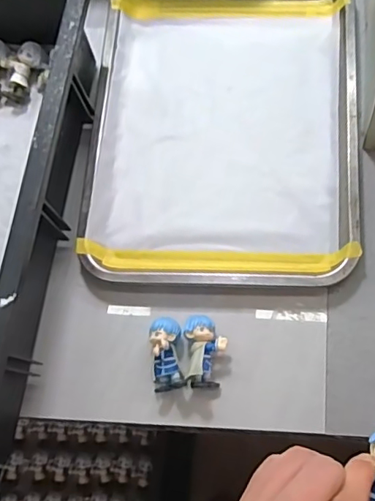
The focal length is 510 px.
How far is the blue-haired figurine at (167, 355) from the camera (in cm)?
44.7
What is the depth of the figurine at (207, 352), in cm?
44.7
